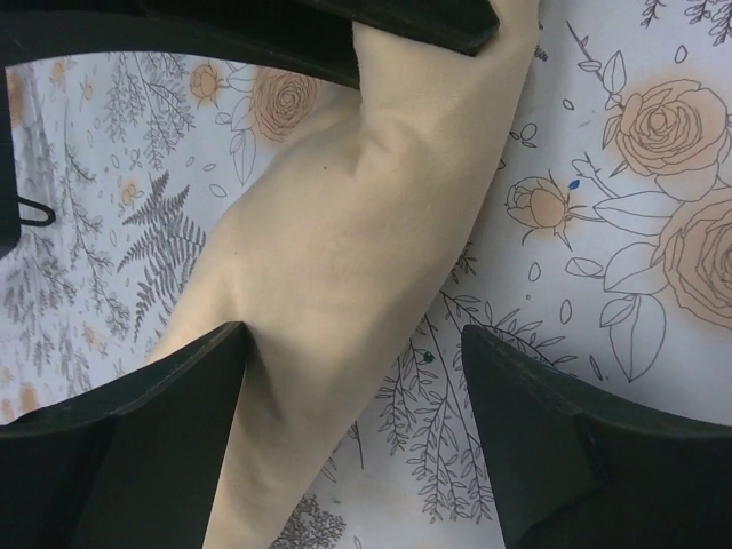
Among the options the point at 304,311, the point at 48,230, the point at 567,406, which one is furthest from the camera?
the point at 48,230

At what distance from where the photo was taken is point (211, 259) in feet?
0.472

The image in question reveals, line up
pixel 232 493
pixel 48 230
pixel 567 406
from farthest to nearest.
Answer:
pixel 48 230, pixel 232 493, pixel 567 406

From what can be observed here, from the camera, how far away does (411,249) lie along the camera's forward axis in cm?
11.8

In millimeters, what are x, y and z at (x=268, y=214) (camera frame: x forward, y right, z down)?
(129, -26, -19)

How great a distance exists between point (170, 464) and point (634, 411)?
0.089 m

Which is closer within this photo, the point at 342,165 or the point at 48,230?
the point at 342,165

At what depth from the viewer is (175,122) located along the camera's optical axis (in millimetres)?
234

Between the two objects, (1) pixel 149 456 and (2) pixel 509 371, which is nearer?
(1) pixel 149 456

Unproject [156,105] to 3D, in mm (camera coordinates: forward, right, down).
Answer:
(242, -109, -94)

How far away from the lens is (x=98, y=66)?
10.61 inches

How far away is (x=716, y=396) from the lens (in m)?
0.121

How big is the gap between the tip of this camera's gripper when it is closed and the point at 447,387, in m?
0.041

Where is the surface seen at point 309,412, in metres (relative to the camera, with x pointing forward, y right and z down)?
(0.137, -0.015, 0.041)

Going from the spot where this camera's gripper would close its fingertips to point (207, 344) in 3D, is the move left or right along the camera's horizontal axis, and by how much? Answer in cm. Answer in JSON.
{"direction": "left", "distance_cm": 3.9}

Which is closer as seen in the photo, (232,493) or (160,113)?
(232,493)

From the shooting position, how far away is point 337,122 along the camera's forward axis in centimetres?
13.7

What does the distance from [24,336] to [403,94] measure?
1.143 ft

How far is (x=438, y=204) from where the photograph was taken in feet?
0.378

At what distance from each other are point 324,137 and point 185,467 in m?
0.092

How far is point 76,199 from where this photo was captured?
286mm

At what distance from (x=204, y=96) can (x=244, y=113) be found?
0.101 ft

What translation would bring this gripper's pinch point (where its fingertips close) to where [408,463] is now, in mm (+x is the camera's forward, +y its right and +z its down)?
(20, 21, 52)

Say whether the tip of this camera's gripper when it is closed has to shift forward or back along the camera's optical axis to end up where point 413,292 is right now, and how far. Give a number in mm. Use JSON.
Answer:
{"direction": "back", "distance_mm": 24}

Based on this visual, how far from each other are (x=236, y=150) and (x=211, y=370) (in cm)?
13.1

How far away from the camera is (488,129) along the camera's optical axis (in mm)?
116
